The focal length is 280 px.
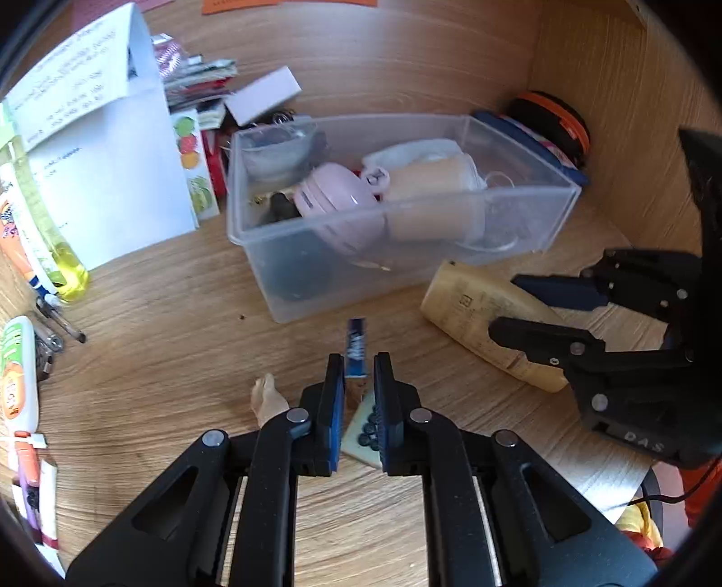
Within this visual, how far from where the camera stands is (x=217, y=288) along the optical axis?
0.592 feet

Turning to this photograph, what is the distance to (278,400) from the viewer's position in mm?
124

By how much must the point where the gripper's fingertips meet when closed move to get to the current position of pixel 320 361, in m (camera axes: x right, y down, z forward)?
(-0.023, 0.004, 0.022)

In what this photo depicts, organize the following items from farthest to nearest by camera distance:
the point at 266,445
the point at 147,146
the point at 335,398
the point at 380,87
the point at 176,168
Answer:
the point at 380,87
the point at 176,168
the point at 147,146
the point at 335,398
the point at 266,445

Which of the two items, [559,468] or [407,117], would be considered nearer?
[559,468]

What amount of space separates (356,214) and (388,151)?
16.6 cm

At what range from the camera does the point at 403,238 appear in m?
0.14

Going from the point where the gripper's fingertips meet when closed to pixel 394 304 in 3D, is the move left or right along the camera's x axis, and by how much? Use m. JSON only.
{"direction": "right", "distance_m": 0.022}

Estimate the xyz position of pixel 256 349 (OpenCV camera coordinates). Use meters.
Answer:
(-0.062, 0.034, 0.153)

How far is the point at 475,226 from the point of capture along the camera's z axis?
6.35 inches

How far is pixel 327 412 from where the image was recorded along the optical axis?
0.08 m

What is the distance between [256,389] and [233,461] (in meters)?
0.07

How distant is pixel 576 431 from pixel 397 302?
0.15 m

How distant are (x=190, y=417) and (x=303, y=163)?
247 mm

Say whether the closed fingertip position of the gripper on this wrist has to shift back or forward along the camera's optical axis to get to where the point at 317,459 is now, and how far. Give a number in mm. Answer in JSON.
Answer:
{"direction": "back", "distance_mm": 66}

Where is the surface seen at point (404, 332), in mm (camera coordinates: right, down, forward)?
(26, 25, 167)

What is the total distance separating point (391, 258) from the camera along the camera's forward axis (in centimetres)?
15.6

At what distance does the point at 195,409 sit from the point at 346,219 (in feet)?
0.43

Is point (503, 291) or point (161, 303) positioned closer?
point (503, 291)

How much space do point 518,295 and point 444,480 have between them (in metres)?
0.11

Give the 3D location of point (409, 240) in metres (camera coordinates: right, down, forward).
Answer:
(0.026, -0.028, 0.148)

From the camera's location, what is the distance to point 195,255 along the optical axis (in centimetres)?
20.1

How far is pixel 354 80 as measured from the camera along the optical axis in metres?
0.28

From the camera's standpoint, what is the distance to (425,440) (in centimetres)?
6.8

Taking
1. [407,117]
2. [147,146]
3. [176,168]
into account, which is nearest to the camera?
[147,146]

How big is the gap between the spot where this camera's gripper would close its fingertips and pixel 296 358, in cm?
4.2

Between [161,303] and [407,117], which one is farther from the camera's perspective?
[407,117]
